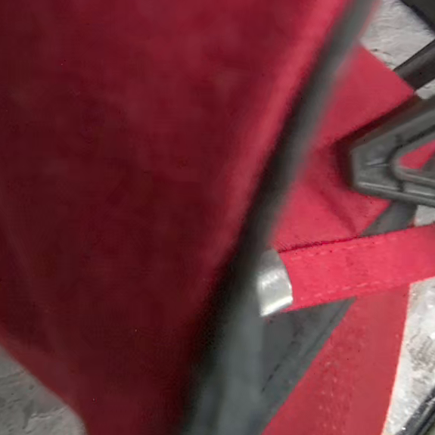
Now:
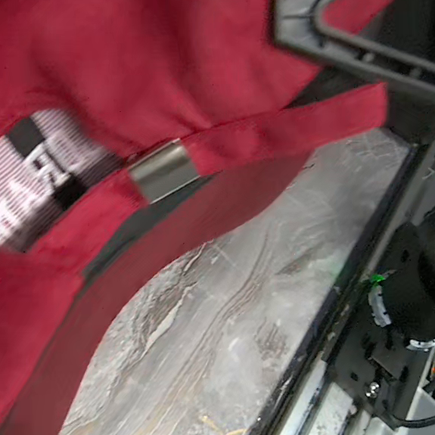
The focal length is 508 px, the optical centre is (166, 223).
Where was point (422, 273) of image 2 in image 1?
out of view
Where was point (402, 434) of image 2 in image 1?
out of view
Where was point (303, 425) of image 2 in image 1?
out of view
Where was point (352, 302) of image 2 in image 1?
out of view
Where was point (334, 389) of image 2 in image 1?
out of view
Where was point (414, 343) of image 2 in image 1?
out of view
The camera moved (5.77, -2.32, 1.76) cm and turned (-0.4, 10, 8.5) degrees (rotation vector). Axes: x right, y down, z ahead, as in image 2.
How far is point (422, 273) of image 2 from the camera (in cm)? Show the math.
Match in image 1: out of view, so can't triangulate
Depth ~ 41.1 cm
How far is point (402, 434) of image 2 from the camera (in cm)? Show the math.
Match in image 1: out of view, so can't triangulate
Depth ~ 40.9 cm
